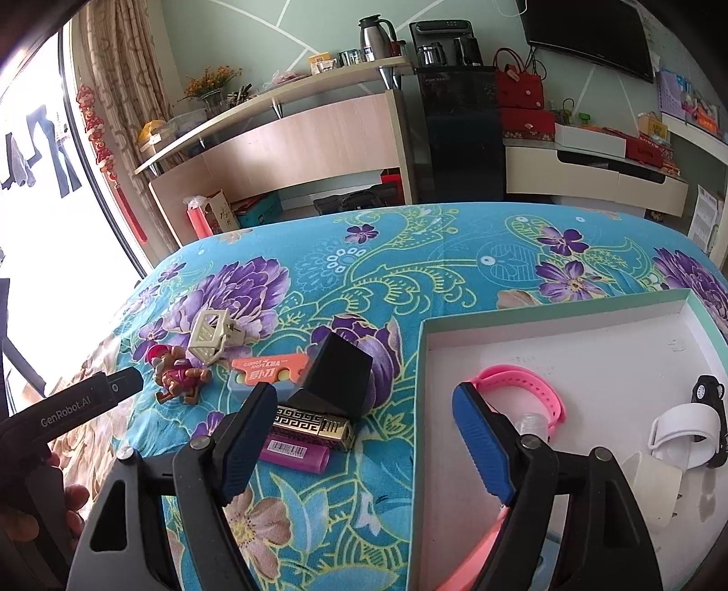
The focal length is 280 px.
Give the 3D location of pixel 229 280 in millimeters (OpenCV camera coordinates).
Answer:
(-181, -44, 348)

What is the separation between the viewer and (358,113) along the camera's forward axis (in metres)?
1.07

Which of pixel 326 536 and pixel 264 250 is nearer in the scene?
pixel 326 536

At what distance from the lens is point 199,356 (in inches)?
9.28

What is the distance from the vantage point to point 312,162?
130.0cm

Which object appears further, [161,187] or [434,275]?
[161,187]

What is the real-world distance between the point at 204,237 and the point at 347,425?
4.810 feet

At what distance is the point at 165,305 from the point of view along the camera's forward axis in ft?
1.13

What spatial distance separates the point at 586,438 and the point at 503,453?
114 millimetres

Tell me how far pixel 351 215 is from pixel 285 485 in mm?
346

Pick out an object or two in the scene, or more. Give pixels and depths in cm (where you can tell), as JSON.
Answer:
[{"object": "clear cap", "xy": [533, 426]}, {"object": "shallow box", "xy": [421, 355], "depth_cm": 17.0}, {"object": "purple tube", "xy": [296, 454], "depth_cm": 15.4}, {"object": "gold-patterned lighter", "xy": [314, 424], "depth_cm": 16.0}, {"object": "pink wristband", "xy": [527, 386], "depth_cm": 15.3}, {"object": "black wedge box", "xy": [339, 375], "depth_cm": 17.0}]

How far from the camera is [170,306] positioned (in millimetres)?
337

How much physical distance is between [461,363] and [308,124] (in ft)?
4.62

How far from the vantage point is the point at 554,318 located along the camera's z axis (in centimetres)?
17.0

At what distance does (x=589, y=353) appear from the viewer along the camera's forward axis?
156 mm

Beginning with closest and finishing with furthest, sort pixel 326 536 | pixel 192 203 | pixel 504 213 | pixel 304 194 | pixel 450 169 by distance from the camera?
pixel 326 536
pixel 504 213
pixel 450 169
pixel 192 203
pixel 304 194

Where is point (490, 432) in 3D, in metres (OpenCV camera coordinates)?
(0.042, 0.039, 0.079)

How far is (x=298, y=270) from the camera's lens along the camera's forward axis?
0.32 m
